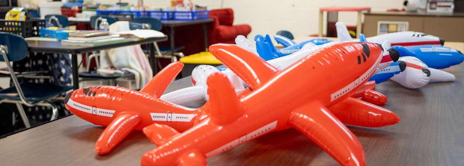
So how far away from us is the classroom desk located at <87, 49> in this picture (m)? Digits only. Answer: 3.91
